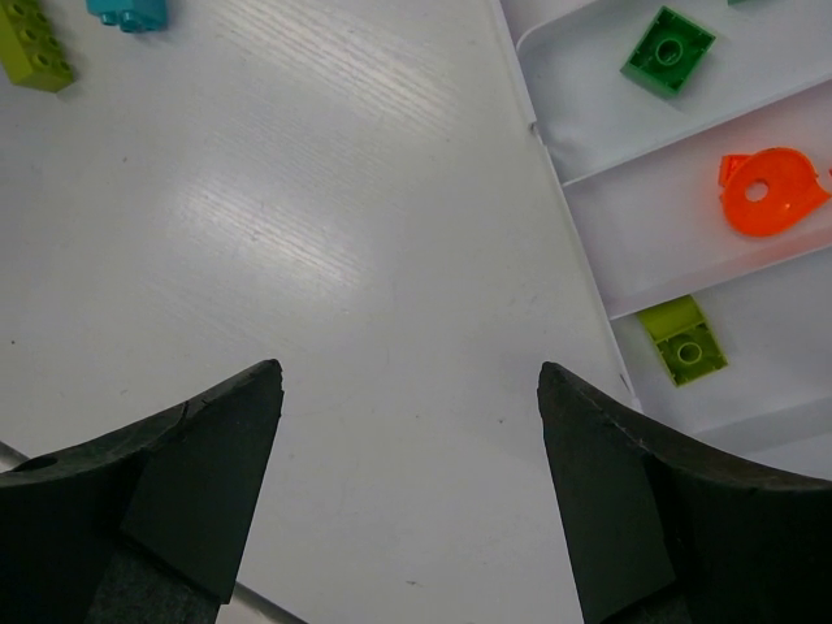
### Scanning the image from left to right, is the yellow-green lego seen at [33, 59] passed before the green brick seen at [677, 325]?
Yes

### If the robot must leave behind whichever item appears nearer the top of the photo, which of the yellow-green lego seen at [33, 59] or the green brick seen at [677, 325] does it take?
The green brick

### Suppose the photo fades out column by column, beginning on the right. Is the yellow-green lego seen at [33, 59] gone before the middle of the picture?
No

